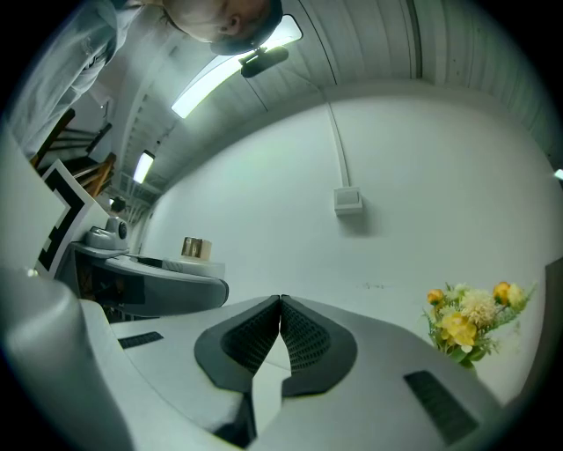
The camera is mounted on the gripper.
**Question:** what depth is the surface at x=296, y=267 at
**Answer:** 0.447m.

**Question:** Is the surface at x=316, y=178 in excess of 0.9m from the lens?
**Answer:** No.

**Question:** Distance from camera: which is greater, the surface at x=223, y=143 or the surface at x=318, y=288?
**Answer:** The surface at x=223, y=143.

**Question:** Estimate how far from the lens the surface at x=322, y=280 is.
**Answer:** 0.390m.

